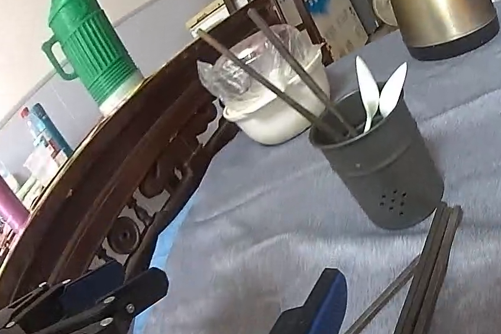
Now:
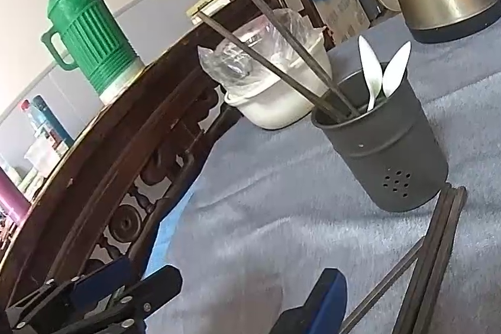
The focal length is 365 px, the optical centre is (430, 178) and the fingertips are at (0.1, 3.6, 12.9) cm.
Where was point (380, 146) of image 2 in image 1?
[376, 166]
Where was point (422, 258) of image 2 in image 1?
[418, 275]
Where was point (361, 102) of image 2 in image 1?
[358, 121]
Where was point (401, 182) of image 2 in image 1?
[398, 201]
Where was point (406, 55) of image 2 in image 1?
[403, 76]
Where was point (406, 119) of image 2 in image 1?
[402, 139]
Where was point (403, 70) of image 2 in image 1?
[400, 90]
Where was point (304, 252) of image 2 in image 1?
[302, 268]
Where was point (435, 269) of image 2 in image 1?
[431, 285]
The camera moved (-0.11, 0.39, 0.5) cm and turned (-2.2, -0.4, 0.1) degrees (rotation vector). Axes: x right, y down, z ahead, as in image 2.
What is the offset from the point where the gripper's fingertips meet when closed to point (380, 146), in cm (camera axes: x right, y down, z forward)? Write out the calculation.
Match in image 1: (376, 166)
Lens distortion: small
With the camera's turn undone = (376, 166) rotated by (2.2, 0.4, -0.1) degrees = (378, 152)
Shift in y = 152 - 146 = 6 px, too small to triangulate
Depth by eye ≈ 26.0 cm
Right of the camera = (x - centre x) * depth / focal length = (380 - 430) * 26.0 / 365 = -3.6 cm
Down from the camera = (y - centre y) * depth / focal length = (146 - 178) * 26.0 / 365 = -2.3 cm
Offset = (right, down, depth) - fingertips = (-3.6, -2.3, 26.0) - (0.1, 3.6, 12.9) = (-3.7, -5.9, 13.1) cm
If I closed now, would that point be between the fingertips? no
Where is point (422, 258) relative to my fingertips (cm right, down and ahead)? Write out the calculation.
Match in image 1: (418, 275)
Lens distortion: small
With the camera's turn undone = (418, 275) rotated by (2.2, 0.4, -0.1) degrees = (421, 260)
Shift in y = 260 - 258 = 2 px, too small to triangulate
Depth by eye ≈ 25.8 cm
Right of the camera = (x - centre x) * depth / focal length = (422 - 430) * 25.8 / 365 = -0.6 cm
Down from the camera = (y - centre y) * depth / focal length = (258 - 178) * 25.8 / 365 = 5.7 cm
Offset = (right, down, depth) - fingertips = (-0.6, 5.7, 25.8) - (0.1, 3.6, 12.9) = (-0.7, 2.1, 12.9) cm
If I closed now, would that point be between the fingertips? no
